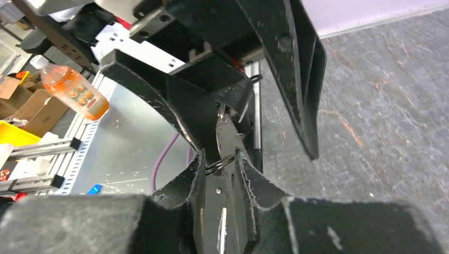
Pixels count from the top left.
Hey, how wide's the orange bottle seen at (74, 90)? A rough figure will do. Approximately 78 mm.
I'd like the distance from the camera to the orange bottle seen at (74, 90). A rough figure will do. Close to 567 mm.
